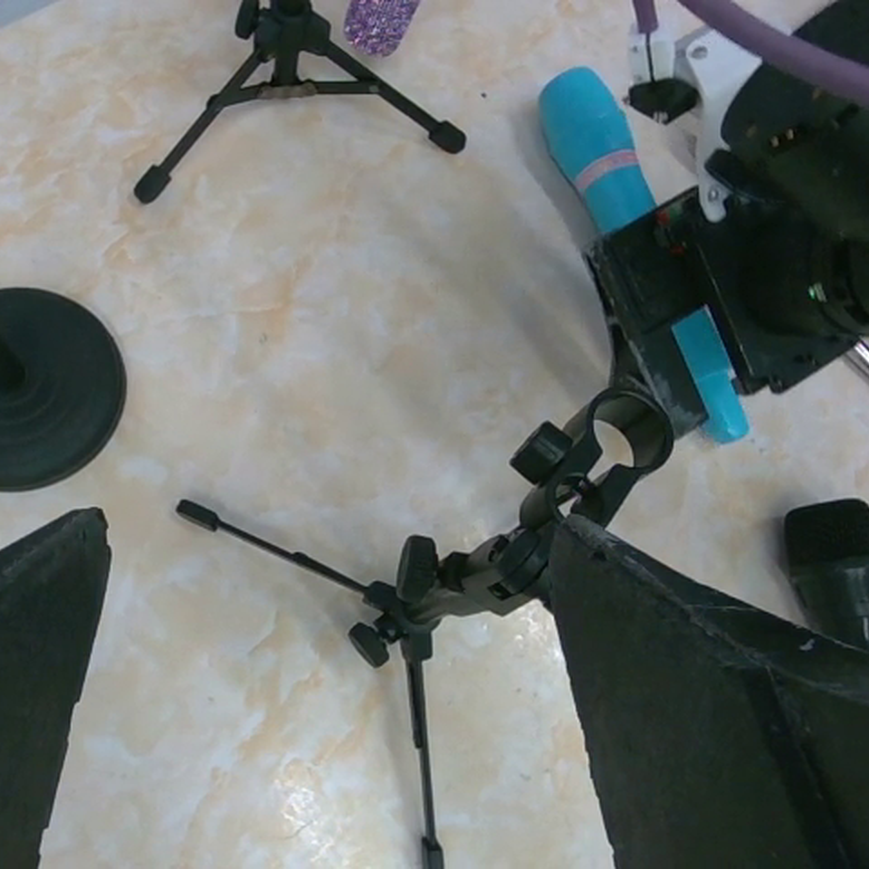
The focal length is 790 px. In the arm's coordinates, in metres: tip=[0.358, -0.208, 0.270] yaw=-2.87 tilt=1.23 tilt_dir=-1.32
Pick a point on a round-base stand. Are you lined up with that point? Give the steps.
Round-base stand: pixel (6, 439)
Where the gripper would land, going straight down: (282, 652)
Gap right in the image: about -0.140 m
Gap up in the image: about 0.098 m
Image right, in the arm's axes = (cos(yaw), sin(yaw)) = (cos(-2.87), sin(-2.87)) = (-0.963, -0.268)
Image up, in the arm's axes = (-sin(yaw), cos(yaw)) = (0.268, -0.963)
Move = gap right * image right + gap up * image up = -0.140 * (-0.963, -0.268) + 0.098 * (0.268, -0.963) = (0.161, -0.057) m
New position = tip + move = (0.358, -0.208) + (0.161, -0.057) = (0.519, -0.265) m
Length of the move = sqrt(0.161^2 + (-0.057)^2) = 0.171 m
Lined up (within 0.02 m)? 0.171 >= 0.02, so no
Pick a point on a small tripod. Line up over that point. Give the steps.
Small tripod: pixel (486, 580)
Where the gripper would land, going straight down: (282, 652)
Gap right in the image: about 0.053 m
Gap up in the image: about 0.005 m
Image right, in the arm's axes = (cos(yaw), sin(yaw)) = (cos(-2.87), sin(-2.87)) = (-0.963, -0.268)
Image up, in the arm's axes = (-sin(yaw), cos(yaw)) = (0.268, -0.963)
Move = gap right * image right + gap up * image up = 0.053 * (-0.963, -0.268) + 0.005 * (0.268, -0.963) = (-0.050, -0.019) m
New position = tip + move = (0.358, -0.208) + (-0.050, -0.019) = (0.308, -0.227) m
Length of the move = sqrt((-0.050)^2 + (-0.019)^2) = 0.053 m
Lined up before moving (within 0.02 m)? 0.053 >= 0.02, so no
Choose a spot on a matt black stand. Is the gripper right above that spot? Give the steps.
Matt black stand: pixel (17, 372)
Where the gripper would land, going straight down: (282, 652)
Gap right in the image: about -0.135 m
Gap up in the image: about 0.129 m
Image right, in the arm's axes = (cos(yaw), sin(yaw)) = (cos(-2.87), sin(-2.87)) = (-0.963, -0.268)
Image up, in the arm's axes = (-sin(yaw), cos(yaw)) = (0.268, -0.963)
Move = gap right * image right + gap up * image up = -0.135 * (-0.963, -0.268) + 0.129 * (0.268, -0.963) = (0.165, -0.088) m
New position = tip + move = (0.358, -0.208) + (0.165, -0.088) = (0.523, -0.296) m
Length of the move = sqrt(0.165^2 + (-0.088)^2) = 0.187 m
Lined up (within 0.02 m)? 0.187 >= 0.02, so no
